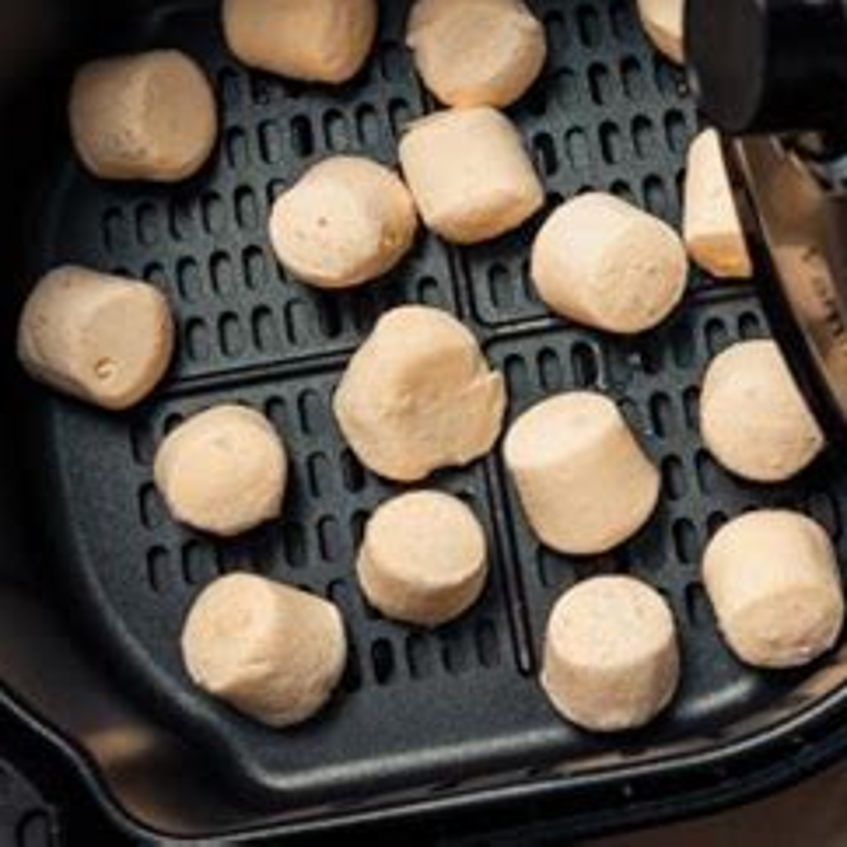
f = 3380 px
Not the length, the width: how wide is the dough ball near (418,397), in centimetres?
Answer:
3.8
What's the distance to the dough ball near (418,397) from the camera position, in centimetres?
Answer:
74.4
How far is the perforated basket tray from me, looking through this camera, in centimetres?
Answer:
76.7
